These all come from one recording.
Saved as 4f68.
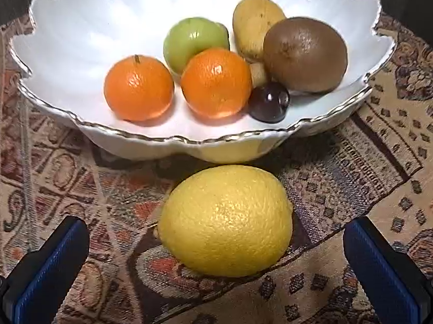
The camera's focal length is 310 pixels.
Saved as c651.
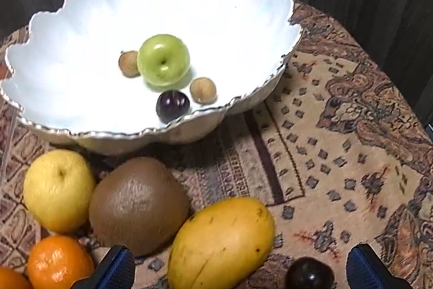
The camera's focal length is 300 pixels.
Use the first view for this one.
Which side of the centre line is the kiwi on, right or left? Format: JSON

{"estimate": "right"}

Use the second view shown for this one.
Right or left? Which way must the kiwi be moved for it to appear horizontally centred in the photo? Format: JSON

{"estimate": "right"}

